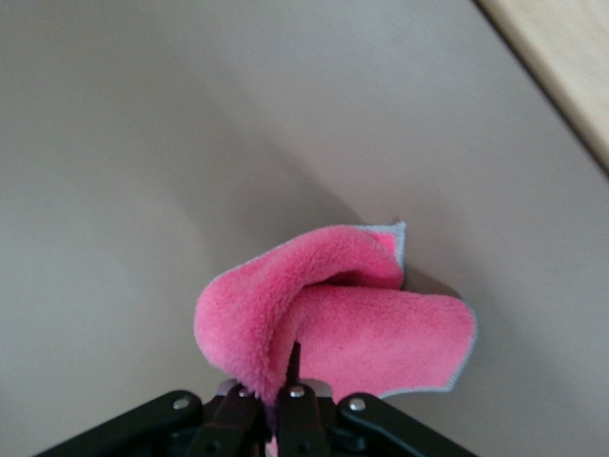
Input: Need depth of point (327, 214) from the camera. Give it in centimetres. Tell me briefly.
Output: 22.9 cm.
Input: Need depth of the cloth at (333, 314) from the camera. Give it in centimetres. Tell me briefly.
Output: 16.2 cm.
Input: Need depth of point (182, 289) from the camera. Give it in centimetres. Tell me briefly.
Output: 26.8 cm.
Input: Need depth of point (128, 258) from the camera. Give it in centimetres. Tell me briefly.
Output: 27.4 cm.
